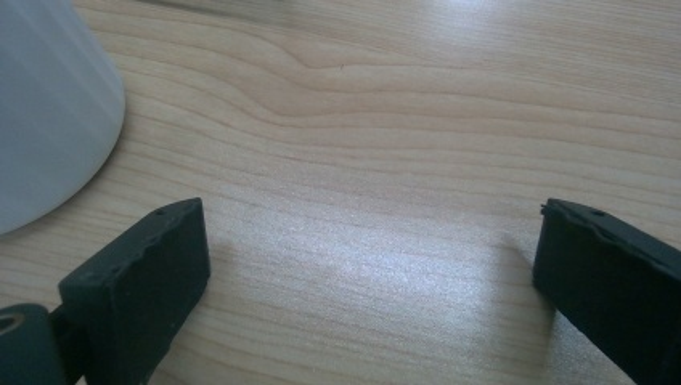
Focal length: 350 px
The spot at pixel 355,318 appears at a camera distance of 95mm.
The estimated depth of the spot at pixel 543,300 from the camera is 97mm.
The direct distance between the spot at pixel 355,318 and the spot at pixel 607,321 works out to 56mm.
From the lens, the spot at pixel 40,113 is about 87mm away.
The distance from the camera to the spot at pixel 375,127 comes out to 122mm.
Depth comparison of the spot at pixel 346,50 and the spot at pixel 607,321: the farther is the spot at pixel 346,50.
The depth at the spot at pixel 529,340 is 93mm.
